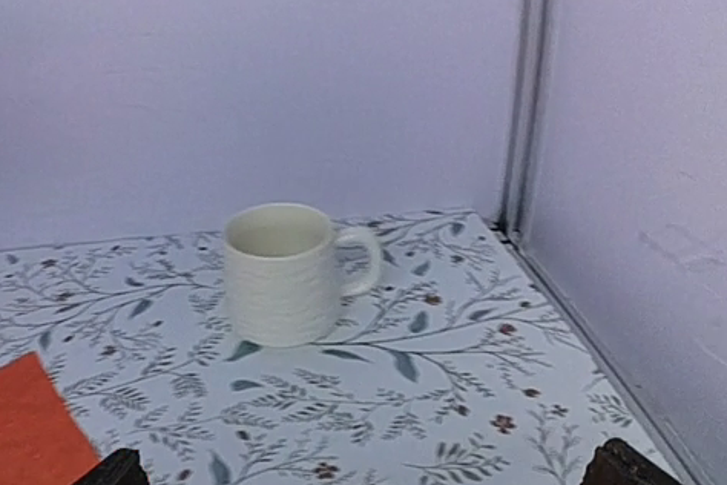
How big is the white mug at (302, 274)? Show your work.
True size ~ 11.4 cm
Endpoints: (302, 206), (302, 343)
Size in the image = 343 - 206 = 137 px
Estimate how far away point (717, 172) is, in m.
0.320
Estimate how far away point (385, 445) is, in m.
0.325
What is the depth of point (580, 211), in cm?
50.8
